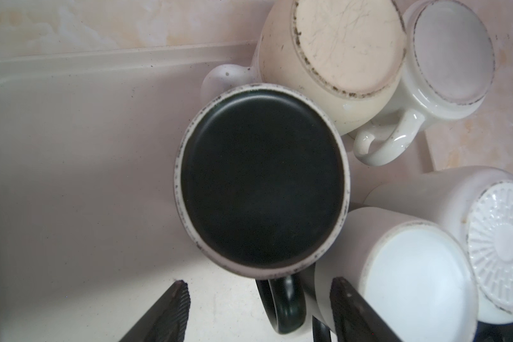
To look directly at the white mug at <448, 69>, should a person facing the camera head-on turn right or left?
[A] right
[B] left
B

Which side edge of the image is the white mug at <448, 69> close to, left or right?
[A] right
[B] left
A

When handing tools across in bottom-to-top image order, which of the cream mug at <329, 50> or the black mug at <262, 173> passes over first?
[A] the cream mug
[B] the black mug
B

Suppose the planner flips the frame vertically. Which side, right or left, holds the tray at <72, 246>?
[A] right
[B] left
B

